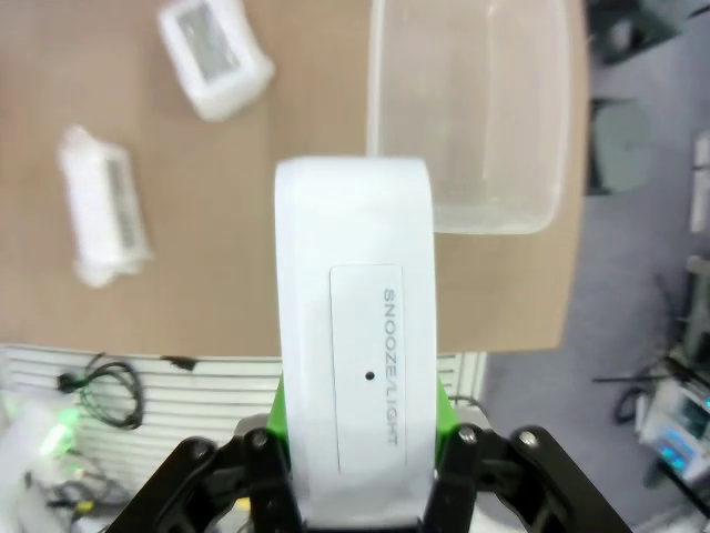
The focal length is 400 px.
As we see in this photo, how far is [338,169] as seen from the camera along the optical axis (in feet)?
0.348

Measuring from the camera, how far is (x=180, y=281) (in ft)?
1.604

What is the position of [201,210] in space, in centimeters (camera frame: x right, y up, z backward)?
(-18.8, 7.9, -46.7)

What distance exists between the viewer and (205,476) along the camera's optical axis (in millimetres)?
92

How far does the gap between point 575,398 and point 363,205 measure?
2031 mm

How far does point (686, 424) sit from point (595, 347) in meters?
0.937

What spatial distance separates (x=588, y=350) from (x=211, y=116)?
1.826 m

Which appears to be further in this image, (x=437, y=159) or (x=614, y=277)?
(x=614, y=277)

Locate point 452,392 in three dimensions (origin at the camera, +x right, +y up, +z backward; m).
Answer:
(0.181, -0.220, -0.724)

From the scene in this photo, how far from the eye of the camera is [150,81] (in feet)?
1.364

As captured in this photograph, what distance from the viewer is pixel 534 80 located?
40.6cm

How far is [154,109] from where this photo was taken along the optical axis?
1.399 feet

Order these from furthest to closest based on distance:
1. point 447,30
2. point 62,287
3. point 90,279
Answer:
point 62,287 → point 447,30 → point 90,279

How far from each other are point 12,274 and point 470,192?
677 mm

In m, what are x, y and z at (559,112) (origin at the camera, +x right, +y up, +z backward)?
(0.218, 0.173, -0.370)

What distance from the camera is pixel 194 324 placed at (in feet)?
1.661

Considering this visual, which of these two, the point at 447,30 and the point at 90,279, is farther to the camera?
the point at 447,30

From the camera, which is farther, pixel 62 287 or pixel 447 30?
pixel 62 287

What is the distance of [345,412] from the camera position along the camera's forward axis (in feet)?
0.348

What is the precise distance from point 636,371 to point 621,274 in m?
0.597

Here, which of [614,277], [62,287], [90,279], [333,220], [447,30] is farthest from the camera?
[614,277]

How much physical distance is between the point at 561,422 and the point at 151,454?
1.831 m

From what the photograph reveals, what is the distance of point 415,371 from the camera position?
0.107 metres
